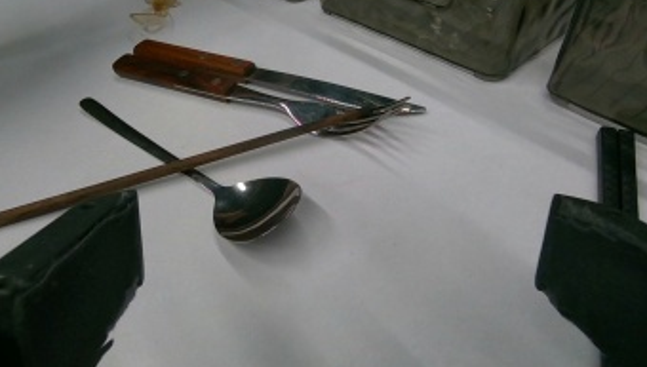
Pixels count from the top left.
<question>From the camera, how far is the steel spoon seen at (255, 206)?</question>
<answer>169 millimeters</answer>
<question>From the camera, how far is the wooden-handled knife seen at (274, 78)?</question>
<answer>243 millimeters</answer>
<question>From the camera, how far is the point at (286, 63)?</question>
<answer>263 millimeters</answer>
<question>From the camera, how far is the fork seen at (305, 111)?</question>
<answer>224 millimeters</answer>
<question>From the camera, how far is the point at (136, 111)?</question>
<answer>245 millimeters</answer>
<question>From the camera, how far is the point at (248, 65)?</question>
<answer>248 millimeters</answer>
